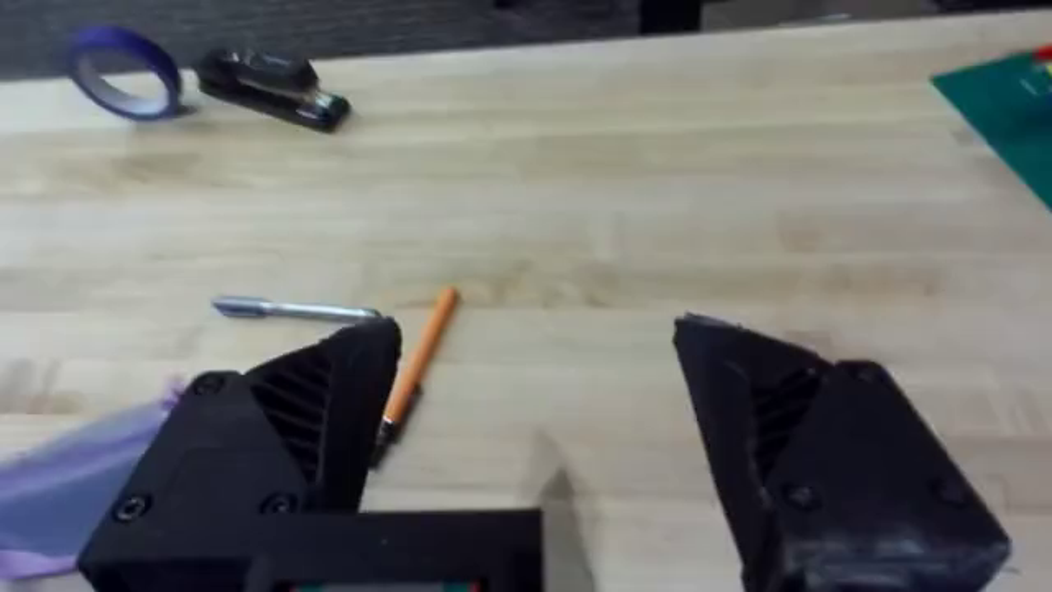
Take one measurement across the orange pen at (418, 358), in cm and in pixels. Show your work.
True size ≈ 13.0 cm
Opposite edges: (376, 449), (451, 288)
Size in the image = sqrt((451 - 376)^2 + (449 - 288)^2) = 178 px
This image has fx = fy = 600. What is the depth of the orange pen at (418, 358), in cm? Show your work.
Distance from the camera = focal length * true size / size in the image = 600 * 13.0 / 178 = 43.8 cm
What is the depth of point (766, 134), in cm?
52.0
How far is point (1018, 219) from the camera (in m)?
0.445
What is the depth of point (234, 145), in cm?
60.0
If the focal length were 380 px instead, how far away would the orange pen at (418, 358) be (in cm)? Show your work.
Distance from the camera = focal length * true size / size in the image = 380 * 13.0 / 178 = 27.8 cm
